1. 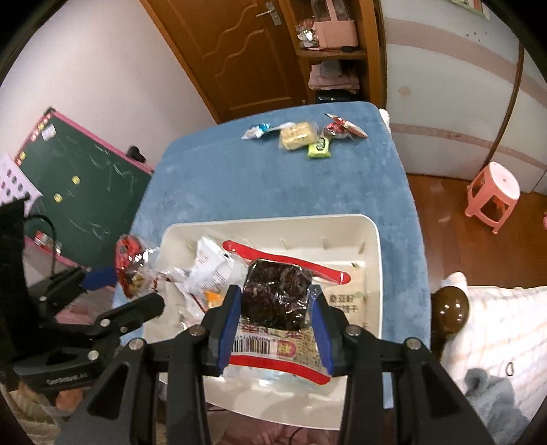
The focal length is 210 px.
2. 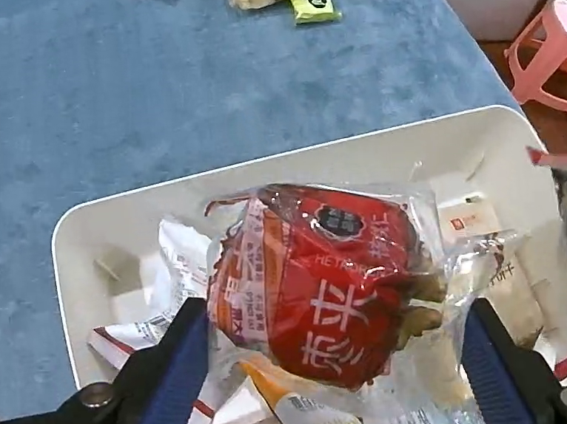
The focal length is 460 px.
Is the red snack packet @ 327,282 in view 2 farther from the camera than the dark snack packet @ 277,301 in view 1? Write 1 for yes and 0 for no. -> 0
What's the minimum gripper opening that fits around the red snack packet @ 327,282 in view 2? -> 54 mm
